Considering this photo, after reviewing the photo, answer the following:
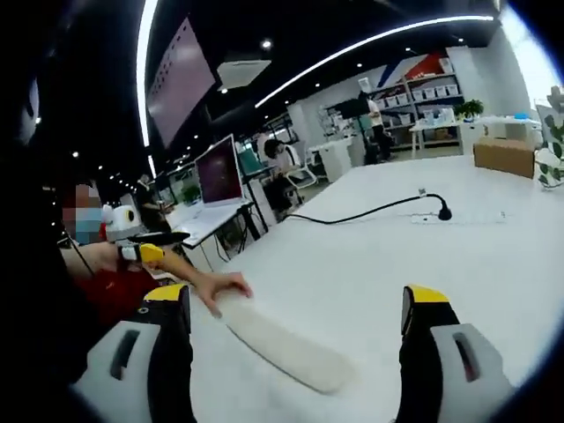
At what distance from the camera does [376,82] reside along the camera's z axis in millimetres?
4337

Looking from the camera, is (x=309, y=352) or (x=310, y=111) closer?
(x=309, y=352)

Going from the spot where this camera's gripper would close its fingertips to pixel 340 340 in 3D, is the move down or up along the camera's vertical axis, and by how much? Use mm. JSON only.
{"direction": "down", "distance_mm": 130}

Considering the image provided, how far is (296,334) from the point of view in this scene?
9.35 inches

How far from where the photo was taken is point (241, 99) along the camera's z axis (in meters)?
4.297

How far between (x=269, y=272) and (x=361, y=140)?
4156mm

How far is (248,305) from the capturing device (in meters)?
0.336

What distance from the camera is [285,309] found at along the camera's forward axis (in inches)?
11.63

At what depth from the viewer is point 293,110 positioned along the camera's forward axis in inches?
213.14

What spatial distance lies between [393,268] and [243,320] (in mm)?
293

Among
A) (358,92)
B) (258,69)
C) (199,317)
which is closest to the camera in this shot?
(199,317)

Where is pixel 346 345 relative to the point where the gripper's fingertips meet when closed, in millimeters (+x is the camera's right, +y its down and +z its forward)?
(62, 131, 61)

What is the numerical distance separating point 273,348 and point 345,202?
1.740 ft

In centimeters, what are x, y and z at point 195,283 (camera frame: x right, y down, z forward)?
(-21.5, 17.2, 35.0)

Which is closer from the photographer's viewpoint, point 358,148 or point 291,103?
point 358,148

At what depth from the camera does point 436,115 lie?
10.547ft

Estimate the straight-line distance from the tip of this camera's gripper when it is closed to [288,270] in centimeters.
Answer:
29.1

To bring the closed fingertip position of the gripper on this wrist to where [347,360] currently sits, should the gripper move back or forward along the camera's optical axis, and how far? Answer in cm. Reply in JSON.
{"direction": "forward", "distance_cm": 3.9}

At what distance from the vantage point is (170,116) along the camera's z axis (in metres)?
0.614

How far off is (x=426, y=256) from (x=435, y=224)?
11.1 cm

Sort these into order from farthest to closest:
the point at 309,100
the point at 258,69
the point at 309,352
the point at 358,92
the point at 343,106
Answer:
the point at 309,100, the point at 358,92, the point at 343,106, the point at 258,69, the point at 309,352

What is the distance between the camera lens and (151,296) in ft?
0.240

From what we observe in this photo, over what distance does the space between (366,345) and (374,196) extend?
1.661ft

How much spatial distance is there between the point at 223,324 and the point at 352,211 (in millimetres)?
467

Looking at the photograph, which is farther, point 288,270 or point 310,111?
point 310,111

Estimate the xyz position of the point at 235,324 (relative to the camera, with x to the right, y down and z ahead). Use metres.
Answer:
(-0.106, 0.224, 0.289)

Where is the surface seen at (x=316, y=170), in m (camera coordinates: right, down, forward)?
(0.516, -0.736, 3.769)
